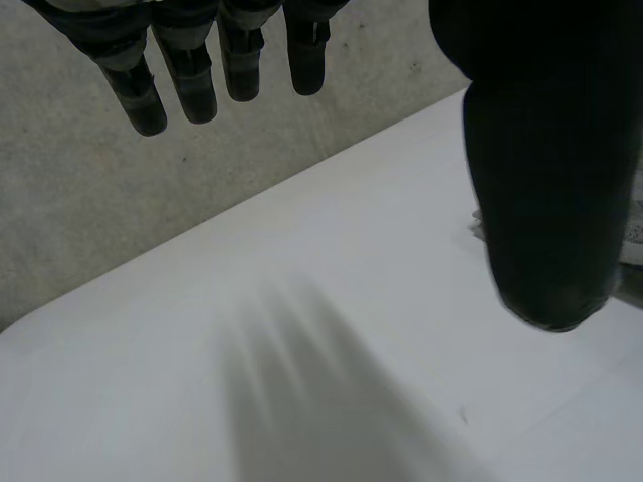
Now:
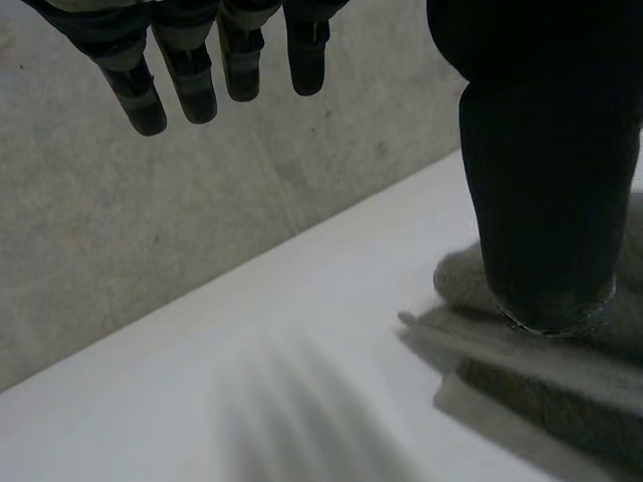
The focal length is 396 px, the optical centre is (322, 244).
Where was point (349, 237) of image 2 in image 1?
[382, 158]
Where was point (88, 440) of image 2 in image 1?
[136, 340]
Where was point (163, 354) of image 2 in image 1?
[199, 268]
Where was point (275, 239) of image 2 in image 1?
[304, 163]
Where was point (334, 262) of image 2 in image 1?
[369, 180]
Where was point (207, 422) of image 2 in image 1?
[254, 321]
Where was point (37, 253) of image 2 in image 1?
[66, 170]
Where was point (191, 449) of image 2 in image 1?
[241, 343]
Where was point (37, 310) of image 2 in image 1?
[70, 228]
